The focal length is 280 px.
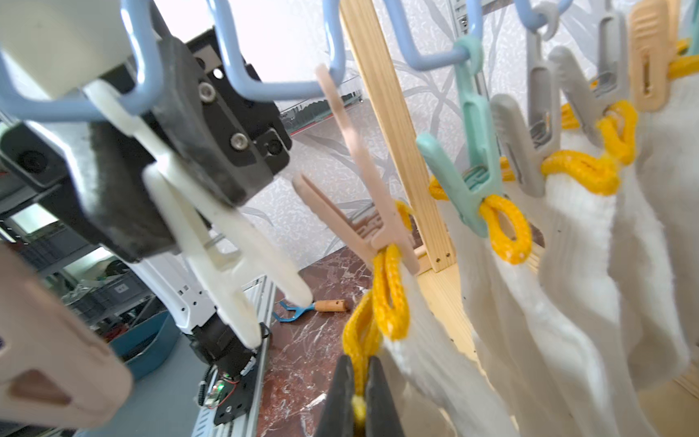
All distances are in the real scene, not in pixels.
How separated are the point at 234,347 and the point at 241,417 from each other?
10.7cm

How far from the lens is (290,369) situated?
1.737ft

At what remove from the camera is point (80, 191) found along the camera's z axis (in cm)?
6.2

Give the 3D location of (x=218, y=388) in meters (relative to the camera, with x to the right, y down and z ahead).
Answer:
(-0.255, 0.308, 0.554)

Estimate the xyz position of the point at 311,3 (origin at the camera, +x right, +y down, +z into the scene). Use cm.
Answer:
(-8.8, -46.5, 62.7)

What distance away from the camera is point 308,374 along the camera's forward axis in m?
0.500

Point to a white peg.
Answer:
(227,269)

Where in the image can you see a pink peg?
[391,226]

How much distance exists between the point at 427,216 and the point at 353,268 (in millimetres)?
267

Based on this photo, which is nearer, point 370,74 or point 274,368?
point 370,74

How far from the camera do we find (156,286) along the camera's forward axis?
45.3 centimetres

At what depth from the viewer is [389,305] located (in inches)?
3.40

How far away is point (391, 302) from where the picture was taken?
0.285ft

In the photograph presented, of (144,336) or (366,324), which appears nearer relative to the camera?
(366,324)

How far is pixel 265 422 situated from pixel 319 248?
453 millimetres

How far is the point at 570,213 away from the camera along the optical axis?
0.113 meters

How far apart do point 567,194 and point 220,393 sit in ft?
2.082

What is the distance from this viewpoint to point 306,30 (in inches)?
25.44

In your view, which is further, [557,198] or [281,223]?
[281,223]
